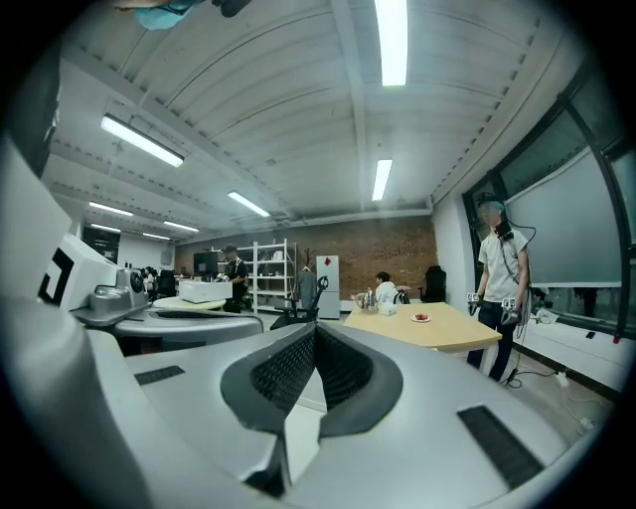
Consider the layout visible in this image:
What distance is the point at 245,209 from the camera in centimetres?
390.9

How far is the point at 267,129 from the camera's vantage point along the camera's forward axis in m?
1.518

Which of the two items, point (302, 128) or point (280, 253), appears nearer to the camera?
point (302, 128)

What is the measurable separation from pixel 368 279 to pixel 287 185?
2946 mm

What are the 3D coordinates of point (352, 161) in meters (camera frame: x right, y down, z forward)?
(0.564, -1.437, 2.197)

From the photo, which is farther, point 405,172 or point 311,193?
point 311,193

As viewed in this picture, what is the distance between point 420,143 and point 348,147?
1078 mm

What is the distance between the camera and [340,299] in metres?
3.876

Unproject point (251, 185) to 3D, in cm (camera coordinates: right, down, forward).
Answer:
(-120.2, -118.6, 249.9)

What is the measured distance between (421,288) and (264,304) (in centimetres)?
429.8

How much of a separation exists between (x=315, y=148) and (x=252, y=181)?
130.9cm

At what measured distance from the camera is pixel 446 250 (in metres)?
2.797

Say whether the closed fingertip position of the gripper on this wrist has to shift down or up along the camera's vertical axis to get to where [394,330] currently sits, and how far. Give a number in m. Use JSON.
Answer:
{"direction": "down", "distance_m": 0.483}

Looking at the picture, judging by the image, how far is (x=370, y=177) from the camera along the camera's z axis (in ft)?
8.572

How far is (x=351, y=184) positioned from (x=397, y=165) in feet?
3.221

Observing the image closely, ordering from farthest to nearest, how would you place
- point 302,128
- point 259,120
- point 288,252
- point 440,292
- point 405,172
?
point 288,252 > point 440,292 > point 405,172 > point 302,128 > point 259,120

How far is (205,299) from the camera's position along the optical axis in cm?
166.0

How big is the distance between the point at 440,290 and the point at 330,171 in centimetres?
352.6

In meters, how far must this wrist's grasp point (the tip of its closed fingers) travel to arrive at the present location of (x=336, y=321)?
3.533

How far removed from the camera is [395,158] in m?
2.037

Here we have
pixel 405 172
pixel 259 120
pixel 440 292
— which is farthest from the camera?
pixel 440 292

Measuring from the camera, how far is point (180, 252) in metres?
6.416

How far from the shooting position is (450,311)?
3.321 feet

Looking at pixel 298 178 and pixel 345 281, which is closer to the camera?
pixel 298 178

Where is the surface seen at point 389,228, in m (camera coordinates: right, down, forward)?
(1.873, -0.574, 3.690)

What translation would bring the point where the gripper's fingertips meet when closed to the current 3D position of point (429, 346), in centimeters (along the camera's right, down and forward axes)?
(58.5, 44.4, 48.0)

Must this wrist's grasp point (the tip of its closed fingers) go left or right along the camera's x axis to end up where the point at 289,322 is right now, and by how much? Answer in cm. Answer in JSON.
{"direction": "left", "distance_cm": 32.3}
